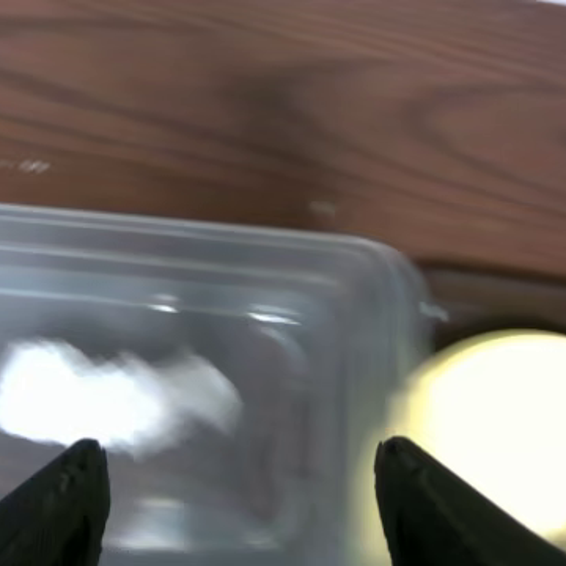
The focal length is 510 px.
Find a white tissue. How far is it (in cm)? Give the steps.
Pixel: (124, 401)
Opposite edges: (108, 449), (117, 360)
Apparent span = √((117 - 108)² + (449 - 360)²) = 89 px
Actual span ≈ 4.1 cm
Depth = focal length × actual span / apparent span = 510 × 4.1 / 89 = 23.5 cm
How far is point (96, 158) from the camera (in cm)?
28.1
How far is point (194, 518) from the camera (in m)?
0.228
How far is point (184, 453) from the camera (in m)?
0.235
